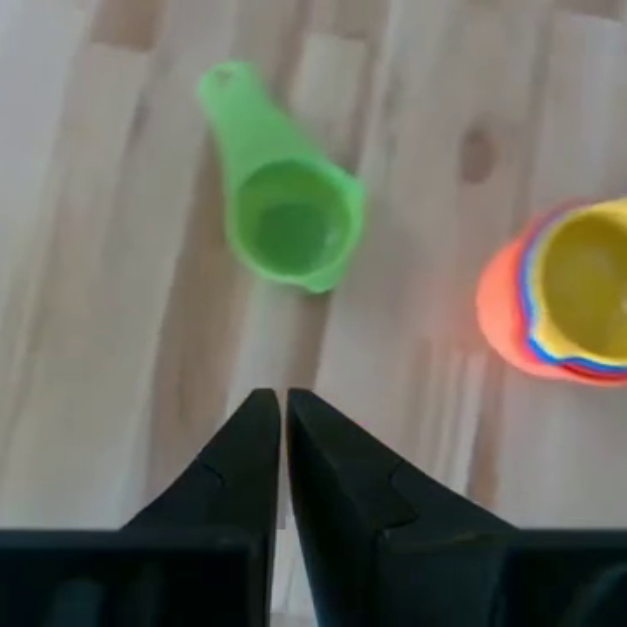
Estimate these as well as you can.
[request] Which direction and how far sideways to align the fingertips with the green cup seen at (286,209)? (in centimeters)
[reply] Right 1.8 cm
[request] How far must you still advance to be level with the green cup seen at (286,209)? (in centimeters)
[reply] 21.6 cm
